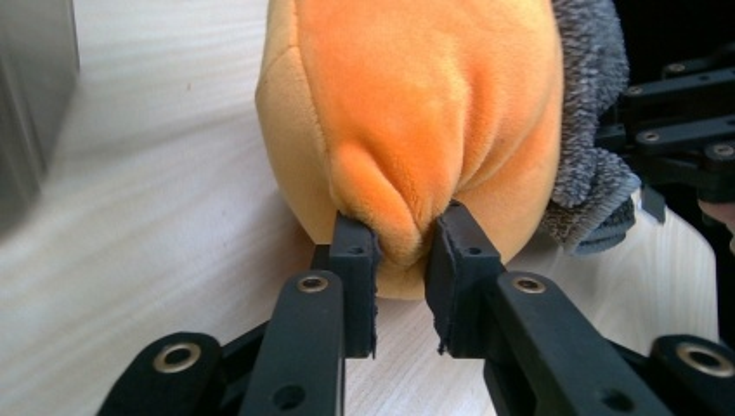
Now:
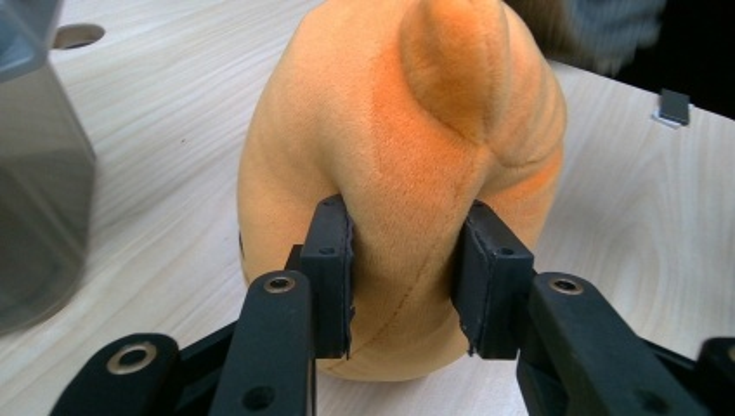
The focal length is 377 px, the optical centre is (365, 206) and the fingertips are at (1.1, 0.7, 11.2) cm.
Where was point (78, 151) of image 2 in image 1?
[67, 58]
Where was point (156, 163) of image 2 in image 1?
[153, 102]
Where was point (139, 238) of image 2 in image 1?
[115, 184]
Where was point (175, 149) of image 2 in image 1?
[179, 93]
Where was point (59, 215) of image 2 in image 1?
[33, 133]
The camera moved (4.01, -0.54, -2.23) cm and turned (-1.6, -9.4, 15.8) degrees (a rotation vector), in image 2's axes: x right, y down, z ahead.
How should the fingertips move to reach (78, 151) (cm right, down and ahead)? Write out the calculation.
In image 1: (67, 58)
Lens distortion: small
Corrected for the turn = (67, 58) rotated by (1.6, 9.4, -15.8) degrees = (128, 133)
Disparity in x = 128 - 78 = 50 px
Pixels from centre = 128 - 365 = -237 px
Depth = (focal length * move right - pixels from centre * move ahead) / disparity = (377 * 4.01 - (-237) * (-2.23)) / 50 = (1511.77 - 528.51) / 50 = 983.26 / 50 = 19.7 cm
Right of the camera ≈ -15.2 cm
Down from the camera ≈ -2.9 cm
Offset = (right, down, depth) - fingertips = (-15.2, -2.9, 19.7) - (1.1, 0.7, 11.2) = (-16.3, -3.6, 8.5) cm
Is that point where the fingertips would close? no
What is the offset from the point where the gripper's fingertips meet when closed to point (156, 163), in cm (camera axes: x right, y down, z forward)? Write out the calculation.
In image 1: (153, 102)
Lens distortion: small
Corrected for the turn = (153, 102) rotated by (1.6, 9.4, -15.8) degrees = (207, 149)
Disparity in x = 207 - 156 = 51 px
Pixels from centre = 207 - 365 = -158 px
Depth = (focal length * move right - pixels from centre * move ahead) / disparity = (377 * 4.01 - (-158) * (-2.23)) / 51 = (1511.77 - 352.34) / 51 = 1159.43 / 51 = 22.7 cm
Right of the camera = (x - centre x) * depth / focal length = (156 - 365) * 22.7 / 377 = -12.6 cm
Down from the camera = (y - centre y) * depth / focal length = (163 - 206) * 22.7 / 377 = -2.6 cm
Offset = (right, down, depth) - fingertips = (-12.6, -2.6, 22.7) - (1.1, 0.7, 11.2) = (-13.7, -3.3, 11.5) cm
Is that point where the fingertips would close? no
